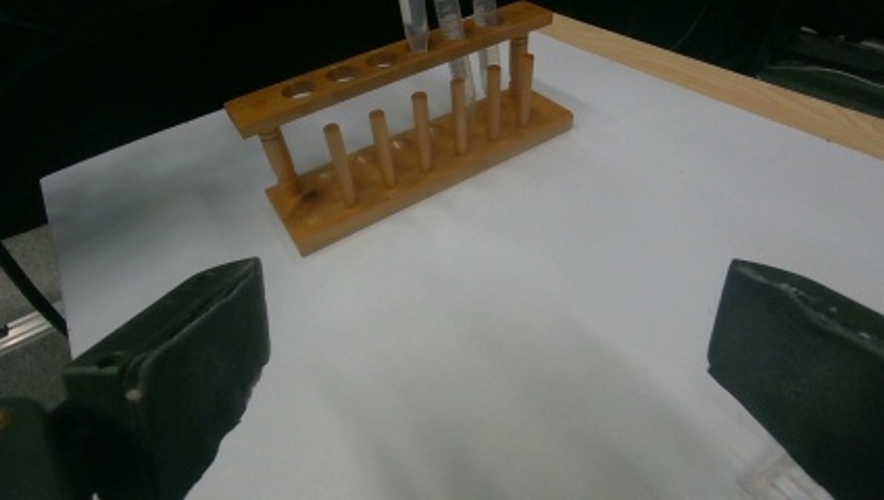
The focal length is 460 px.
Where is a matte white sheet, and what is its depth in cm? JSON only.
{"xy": [486, 369], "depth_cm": 23.4}
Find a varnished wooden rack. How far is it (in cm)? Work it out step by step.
Location: (332, 201)
Endpoints: (275, 174), (528, 54)
Apparent size = √((528 − 275)² + (174 − 54)²) = 280 px
True size ≈ 20.3 cm
Distance from the camera = focal length × true size ÷ apparent size = 460 × 20.3 ÷ 280 = 33.4 cm
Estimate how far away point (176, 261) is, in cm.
30.6
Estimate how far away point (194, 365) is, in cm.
6.5
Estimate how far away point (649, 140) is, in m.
0.356
